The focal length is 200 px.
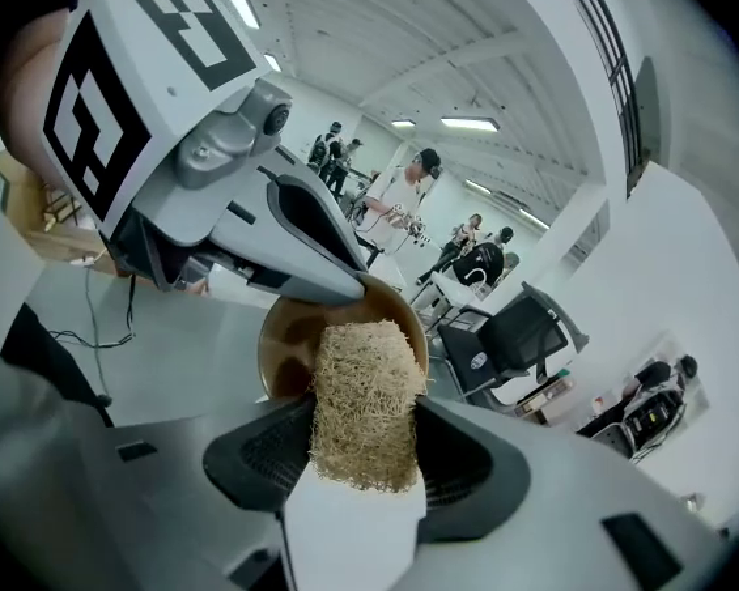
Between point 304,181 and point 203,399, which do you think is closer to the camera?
point 304,181

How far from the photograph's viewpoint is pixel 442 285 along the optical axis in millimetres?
1841

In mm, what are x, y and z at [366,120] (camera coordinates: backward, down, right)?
(-4131, -4546, -55)

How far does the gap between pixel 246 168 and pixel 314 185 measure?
0.05 meters

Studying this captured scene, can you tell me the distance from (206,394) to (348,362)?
105.8 centimetres

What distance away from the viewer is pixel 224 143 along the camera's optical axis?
6.3cm

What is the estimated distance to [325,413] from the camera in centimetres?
8.2

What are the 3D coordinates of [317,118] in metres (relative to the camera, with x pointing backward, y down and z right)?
(-3.729, -4.304, -1.253)

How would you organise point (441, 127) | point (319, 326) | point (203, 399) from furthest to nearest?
point (441, 127), point (203, 399), point (319, 326)

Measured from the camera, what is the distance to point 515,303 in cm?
132.1

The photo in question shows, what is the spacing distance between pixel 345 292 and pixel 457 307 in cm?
185.7

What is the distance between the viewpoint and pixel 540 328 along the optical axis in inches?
43.91

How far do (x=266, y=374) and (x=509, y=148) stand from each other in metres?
3.98

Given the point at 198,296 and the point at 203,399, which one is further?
the point at 198,296

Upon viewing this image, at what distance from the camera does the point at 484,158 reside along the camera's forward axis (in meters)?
3.26

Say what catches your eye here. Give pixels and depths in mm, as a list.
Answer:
- scrubber [366, 382]: 89 mm

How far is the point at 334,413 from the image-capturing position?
0.08 m

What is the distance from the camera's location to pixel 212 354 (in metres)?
0.83
